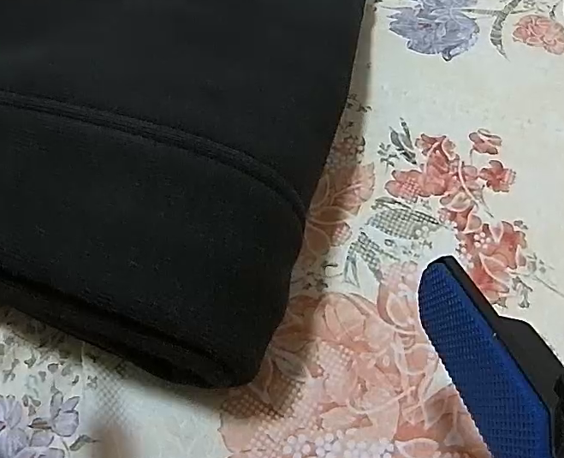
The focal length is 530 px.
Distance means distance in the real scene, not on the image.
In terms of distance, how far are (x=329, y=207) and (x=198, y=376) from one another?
3.84 inches

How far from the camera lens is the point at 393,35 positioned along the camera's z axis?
31.4cm

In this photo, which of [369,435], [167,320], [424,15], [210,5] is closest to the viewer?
[167,320]

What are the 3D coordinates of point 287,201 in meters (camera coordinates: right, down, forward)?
(0.002, -0.008, 0.164)

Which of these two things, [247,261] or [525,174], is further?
[525,174]

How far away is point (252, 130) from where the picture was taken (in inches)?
6.87

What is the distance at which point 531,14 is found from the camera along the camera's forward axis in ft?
1.116

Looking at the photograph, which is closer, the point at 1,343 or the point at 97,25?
the point at 1,343

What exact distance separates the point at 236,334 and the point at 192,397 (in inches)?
1.59

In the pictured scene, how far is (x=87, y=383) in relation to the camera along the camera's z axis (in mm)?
167

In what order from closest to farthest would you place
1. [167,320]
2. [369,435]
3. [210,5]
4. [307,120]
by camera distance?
1. [167,320]
2. [369,435]
3. [307,120]
4. [210,5]

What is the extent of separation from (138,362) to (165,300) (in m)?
0.040

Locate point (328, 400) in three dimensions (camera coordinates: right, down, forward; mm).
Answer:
(16, 57, 169)

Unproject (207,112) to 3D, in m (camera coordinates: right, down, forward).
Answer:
(-0.025, -0.039, 0.174)

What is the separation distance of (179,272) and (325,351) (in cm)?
6.6

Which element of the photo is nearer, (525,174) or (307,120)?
(307,120)

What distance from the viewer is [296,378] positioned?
17.4 centimetres

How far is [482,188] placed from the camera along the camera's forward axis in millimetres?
230

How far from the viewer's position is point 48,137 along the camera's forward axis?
6.13 inches

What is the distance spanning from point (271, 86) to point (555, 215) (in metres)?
0.141

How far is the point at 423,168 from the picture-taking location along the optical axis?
0.781ft

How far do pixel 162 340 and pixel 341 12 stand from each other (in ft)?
0.638

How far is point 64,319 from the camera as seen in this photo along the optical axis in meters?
0.151
